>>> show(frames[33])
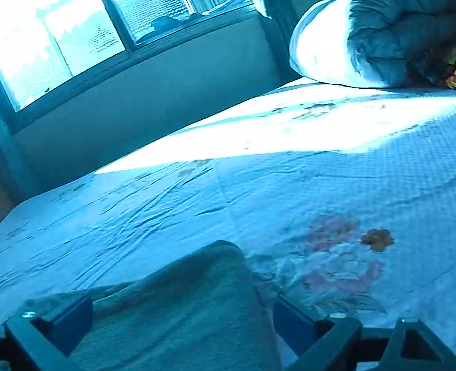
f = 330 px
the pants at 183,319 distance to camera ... 24.0 centimetres
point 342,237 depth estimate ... 28.7 centimetres
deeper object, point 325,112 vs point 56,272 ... point 325,112
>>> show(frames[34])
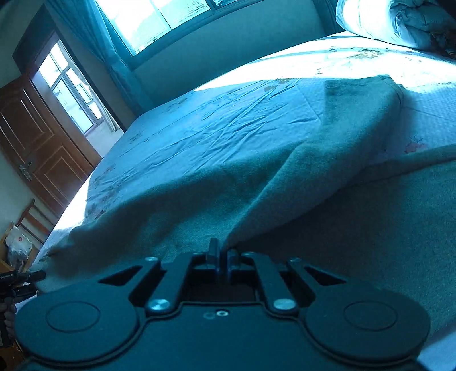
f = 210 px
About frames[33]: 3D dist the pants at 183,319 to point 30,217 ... 101.4 centimetres
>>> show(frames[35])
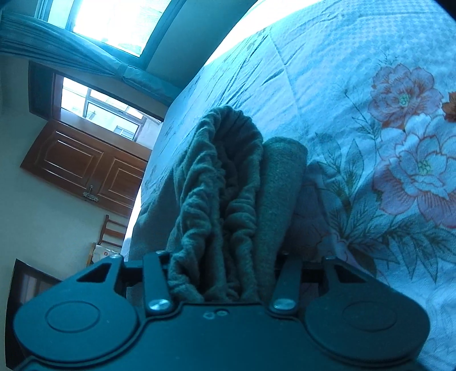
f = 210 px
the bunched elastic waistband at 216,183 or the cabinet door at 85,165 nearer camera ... the bunched elastic waistband
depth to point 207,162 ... 10.8 centimetres
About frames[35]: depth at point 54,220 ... 169.1 centimetres
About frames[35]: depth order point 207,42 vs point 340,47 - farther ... point 207,42
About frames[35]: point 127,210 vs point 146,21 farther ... point 127,210
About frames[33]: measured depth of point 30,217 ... 101.0 centimetres
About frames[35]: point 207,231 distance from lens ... 9.0 centimetres
